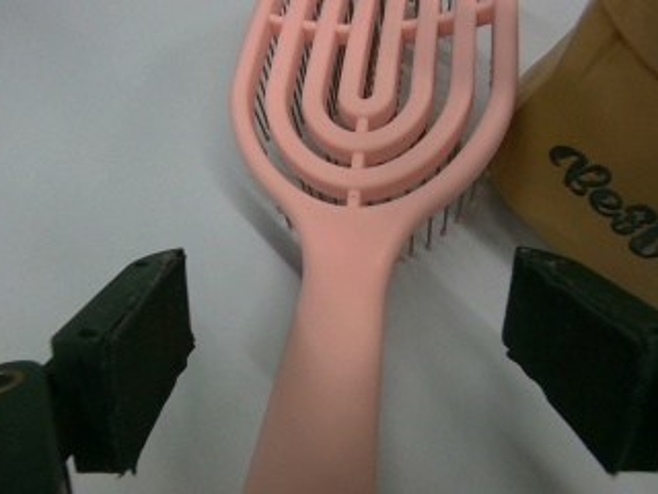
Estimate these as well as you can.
(1) Which of the two, pixel (455, 291) or pixel (344, 348), is further from the camera? Answer in a sentence.
Solution: Of pixel (455, 291) and pixel (344, 348), the camera is farther from pixel (455, 291).
(2) quick check: pixel (17, 106) or the handle seen at (334, 348) closer to cam? Answer in a sentence.
Solution: Weighing pixel (17, 106) against the handle seen at (334, 348) for camera distance, the nearer is the handle seen at (334, 348).
(3) Estimate the extra distance from the camera to pixel (77, 145) compared with pixel (237, 398). Measure in millimetres. Roughly is fine. Answer in a sentence.
Solution: Pixel (77, 145) is more remote from the camera than pixel (237, 398) by 36 millimeters.
(4) Depth reading at pixel (401, 264), in millimetres? Roughly is fine. Tell me briefly.
Solution: The depth at pixel (401, 264) is 130 millimeters.
(5) In this picture, how far from the camera is pixel (112, 326), in millimetres? Roughly is fine. Answer in a sentence.
Solution: Relative to the camera, pixel (112, 326) sits at a depth of 63 millimeters.
